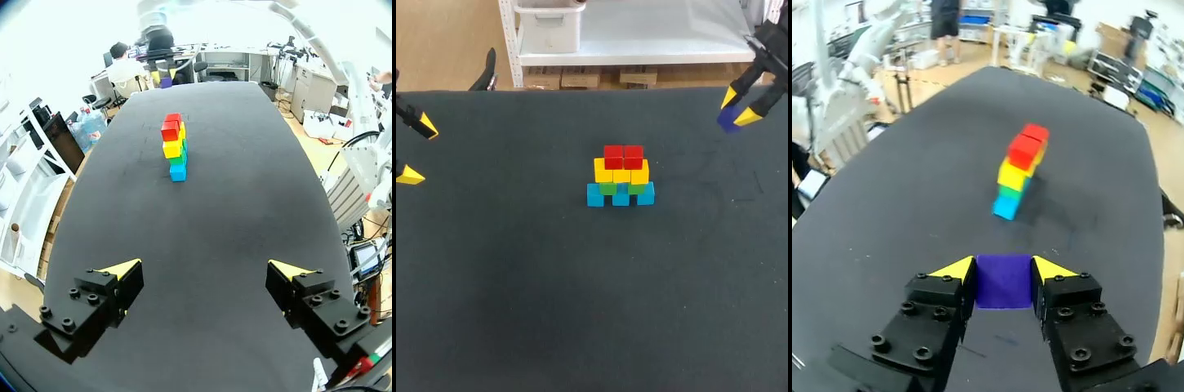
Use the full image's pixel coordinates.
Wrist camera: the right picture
The distance between the lens and the purple cube at pixel (1003, 286) is 103 millimeters.
The image puts the surface at (1142, 263) at a depth of 250 millimeters.
The surface at (1053, 145) has a depth from the camera of 408 millimeters.
The estimated distance from the purple cube at pixel (1003, 286) to the surface at (1134, 150) is 534 millimeters.
Checking the surface at (1134, 150) against the surface at (911, 288), the farther from the camera turns out to be the surface at (1134, 150).
The camera's distance to the surface at (1055, 76) is greater than its distance to the surface at (947, 277) by 2496 millimeters.
Seen from the camera, the surface at (1133, 137) lies at a depth of 461 millimeters.
The surface at (1133, 137) and the surface at (1055, 76) sit about 2781 millimeters from each other.
